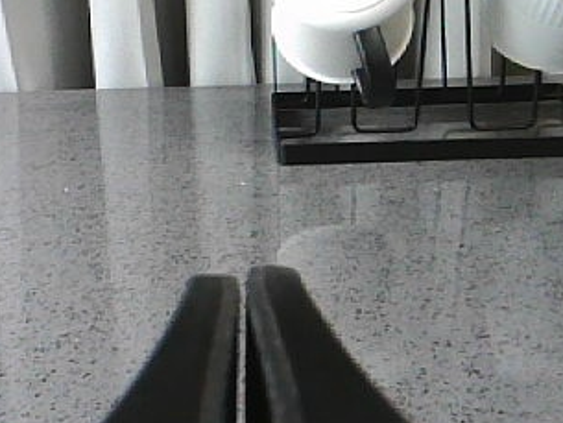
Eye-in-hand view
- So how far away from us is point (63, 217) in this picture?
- Roughly 52.0cm.
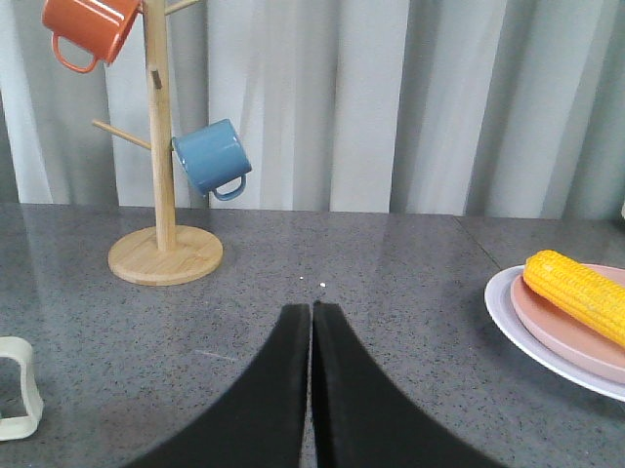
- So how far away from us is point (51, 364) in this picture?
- Roughly 41.3cm.
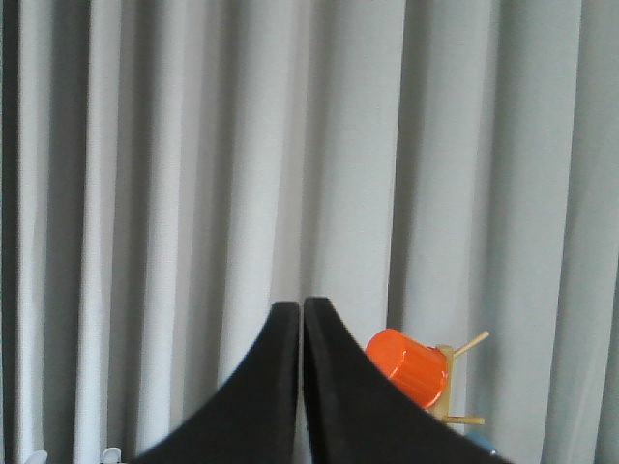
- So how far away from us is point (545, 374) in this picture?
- Roughly 79.4cm.
